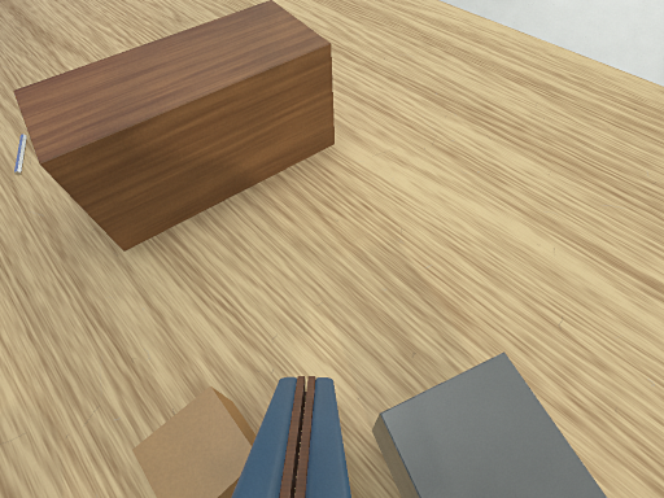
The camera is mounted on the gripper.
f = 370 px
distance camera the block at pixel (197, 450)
96 millimeters.
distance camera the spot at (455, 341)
134 millimeters.
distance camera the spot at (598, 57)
1533 millimeters.
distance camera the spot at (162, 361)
134 millimeters.
